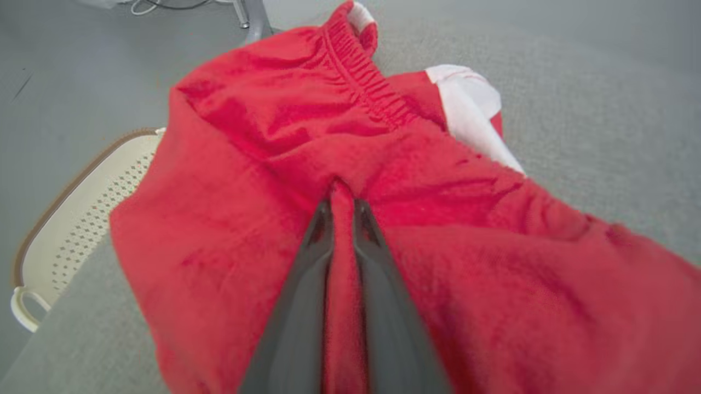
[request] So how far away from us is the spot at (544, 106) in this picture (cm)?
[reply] About 14.8 cm.
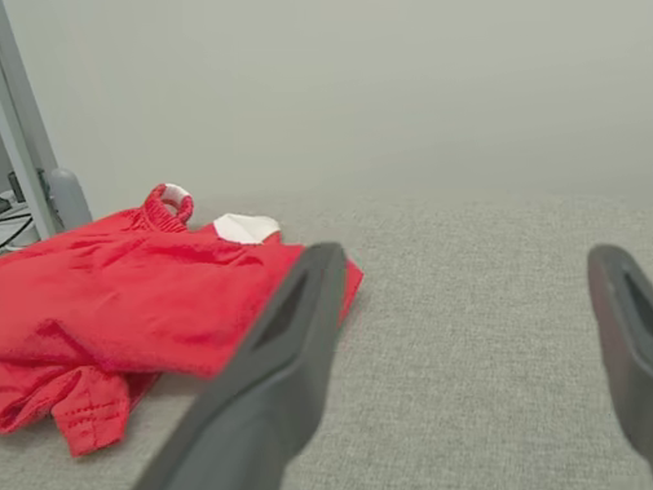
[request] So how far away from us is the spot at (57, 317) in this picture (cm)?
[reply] About 31.3 cm.
